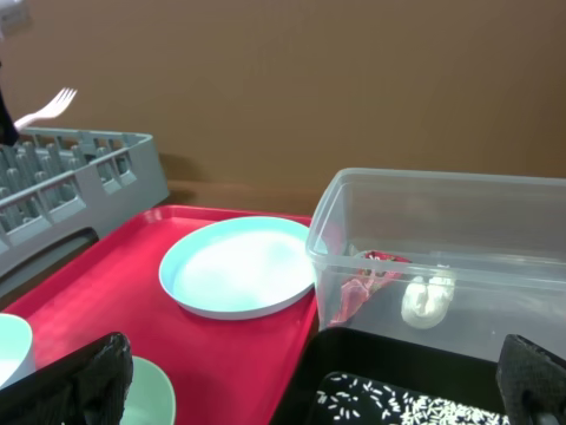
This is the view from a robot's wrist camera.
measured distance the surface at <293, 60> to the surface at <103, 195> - 32.7 centimeters
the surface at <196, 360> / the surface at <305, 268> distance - 15.2 centimeters
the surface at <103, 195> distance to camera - 53.6 centimeters
